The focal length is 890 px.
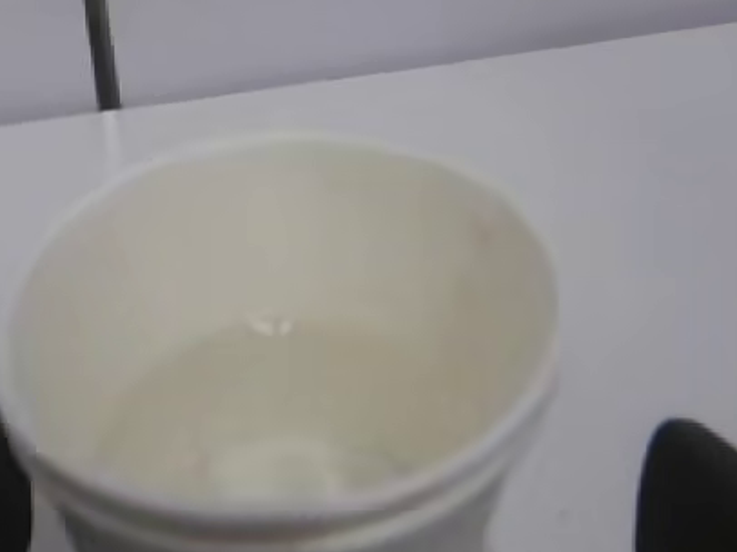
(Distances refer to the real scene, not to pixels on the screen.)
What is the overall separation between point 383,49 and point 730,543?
11.33 inches

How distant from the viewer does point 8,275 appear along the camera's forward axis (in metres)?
0.239

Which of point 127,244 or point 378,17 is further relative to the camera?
point 378,17

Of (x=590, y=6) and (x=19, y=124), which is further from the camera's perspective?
(x=590, y=6)

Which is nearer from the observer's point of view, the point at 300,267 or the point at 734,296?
the point at 300,267

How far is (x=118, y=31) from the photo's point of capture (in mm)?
311

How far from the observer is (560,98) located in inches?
13.34

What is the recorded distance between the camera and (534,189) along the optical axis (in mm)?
284

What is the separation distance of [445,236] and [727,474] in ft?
0.165

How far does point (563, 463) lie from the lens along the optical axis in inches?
7.65

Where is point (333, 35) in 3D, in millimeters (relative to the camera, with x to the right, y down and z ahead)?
(-14, -95, 345)

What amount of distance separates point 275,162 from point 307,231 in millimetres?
13

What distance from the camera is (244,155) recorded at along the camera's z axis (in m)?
0.135

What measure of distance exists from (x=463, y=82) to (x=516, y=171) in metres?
0.070

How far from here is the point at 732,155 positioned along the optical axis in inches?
12.08

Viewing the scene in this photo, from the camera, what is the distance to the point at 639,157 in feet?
0.999

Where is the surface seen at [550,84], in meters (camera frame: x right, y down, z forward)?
(0.071, -0.075, 0.349)

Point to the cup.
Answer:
(289, 358)
